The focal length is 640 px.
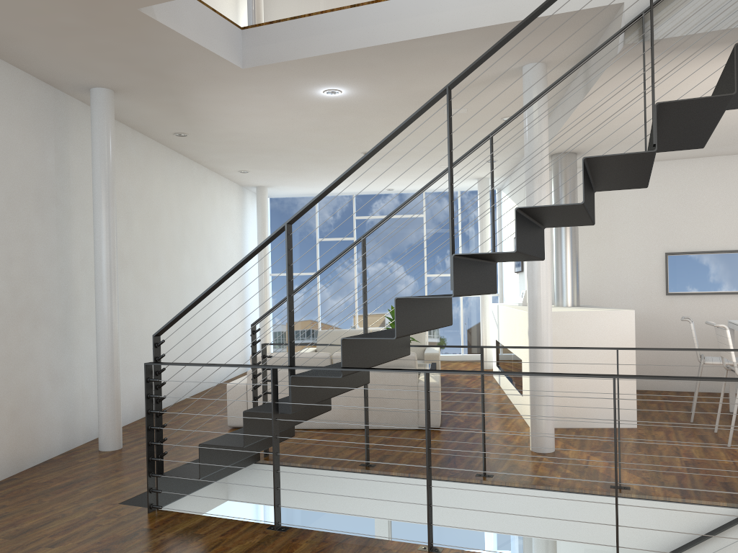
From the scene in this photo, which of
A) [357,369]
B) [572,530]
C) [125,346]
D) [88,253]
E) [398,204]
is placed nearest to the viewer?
[357,369]

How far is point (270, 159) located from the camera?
6.62m

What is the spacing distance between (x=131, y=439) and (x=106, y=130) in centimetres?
214

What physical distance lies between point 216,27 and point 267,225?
4709 mm

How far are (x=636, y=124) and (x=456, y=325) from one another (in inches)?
189

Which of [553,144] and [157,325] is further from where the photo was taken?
[157,325]

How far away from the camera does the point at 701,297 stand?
5987 millimetres

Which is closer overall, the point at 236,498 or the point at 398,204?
the point at 236,498

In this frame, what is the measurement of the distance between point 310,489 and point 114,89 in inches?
114

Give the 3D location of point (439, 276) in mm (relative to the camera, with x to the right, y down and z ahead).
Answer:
(1013, -234, 9121)

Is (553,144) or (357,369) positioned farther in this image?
(553,144)

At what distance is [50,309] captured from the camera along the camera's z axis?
13.5 feet

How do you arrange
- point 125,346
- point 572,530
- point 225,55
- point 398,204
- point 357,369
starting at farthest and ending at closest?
point 398,204 > point 125,346 > point 225,55 > point 572,530 > point 357,369

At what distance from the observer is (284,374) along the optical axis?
4761 mm

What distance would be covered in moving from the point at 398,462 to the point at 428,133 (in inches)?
121

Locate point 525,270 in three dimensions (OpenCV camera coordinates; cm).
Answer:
(167, -24, 683)

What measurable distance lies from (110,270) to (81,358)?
27.7 inches

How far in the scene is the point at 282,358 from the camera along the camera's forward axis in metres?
4.83

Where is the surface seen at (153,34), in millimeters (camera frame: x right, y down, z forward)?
(-1134, -1366, 3368)

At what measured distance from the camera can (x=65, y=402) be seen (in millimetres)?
4245

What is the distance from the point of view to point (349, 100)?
4620 millimetres

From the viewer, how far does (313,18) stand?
3.73 metres

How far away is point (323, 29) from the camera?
3710 millimetres
